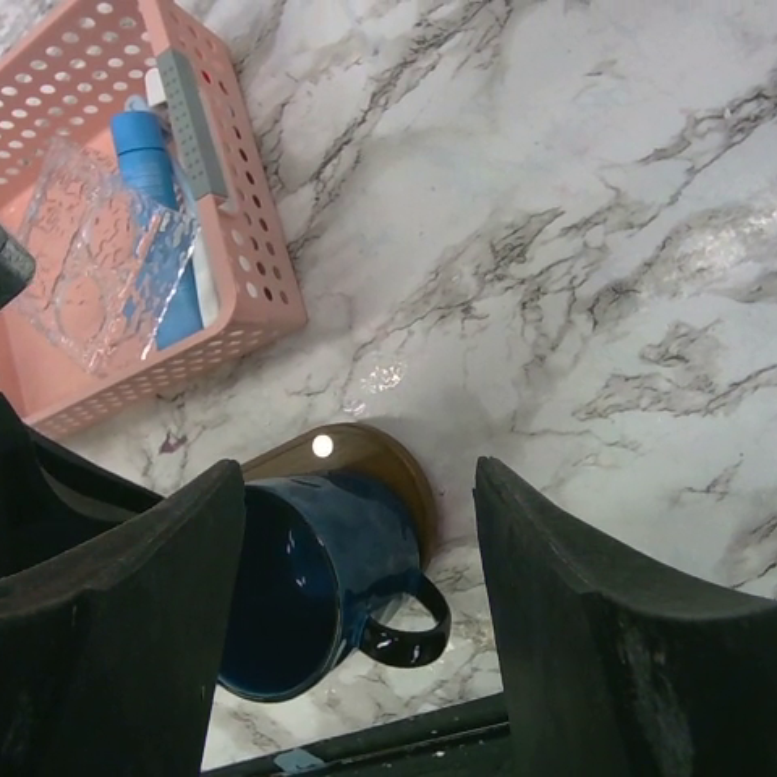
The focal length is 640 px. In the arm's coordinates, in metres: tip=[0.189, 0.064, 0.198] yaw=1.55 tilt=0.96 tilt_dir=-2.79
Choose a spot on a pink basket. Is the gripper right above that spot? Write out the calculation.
Pink basket: pixel (60, 84)
Going straight down, the gripper lands at: (550, 430)
Gap right in the picture ≈ -0.287 m
Gap up in the picture ≈ 0.218 m
Picture right, in the arm's axes = (cos(yaw), sin(yaw)) = (cos(1.55), sin(1.55)) = (0.021, 1.000)
Picture up, in the arm's axes = (-sin(yaw), cos(yaw)) = (-1.000, 0.021)
Move = gap right × picture right + gap up × picture up = -0.287 × (0.021, 1.000) + 0.218 × (-1.000, 0.021) = (-0.224, -0.282) m
Goal = tip + move = (0.189, 0.064) + (-0.224, -0.282) = (-0.035, -0.218) m
Distance to move = √((-0.224)² + (-0.282)²) = 0.360 m
Lined up (within 0.02 m)? 0.360 ≥ 0.02, so no
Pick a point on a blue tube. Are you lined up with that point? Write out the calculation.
Blue tube: pixel (140, 144)
Going straight down, the gripper lands at: (550, 430)
Gap right in the picture ≈ -0.225 m
Gap up in the picture ≈ 0.169 m
Picture right, in the arm's axes = (cos(yaw), sin(yaw)) = (cos(1.55), sin(1.55)) = (0.021, 1.000)
Picture up, in the arm's axes = (-sin(yaw), cos(yaw)) = (-1.000, 0.021)
Move = gap right × picture right + gap up × picture up = -0.225 × (0.021, 1.000) + 0.169 × (-1.000, 0.021) = (-0.174, -0.221) m
Goal = tip + move = (0.189, 0.064) + (-0.174, -0.221) = (0.015, -0.157) m
Distance to move = √((-0.174)² + (-0.221)²) = 0.281 m
Lined up (within 0.02 m)? 0.281 ≥ 0.02, so no
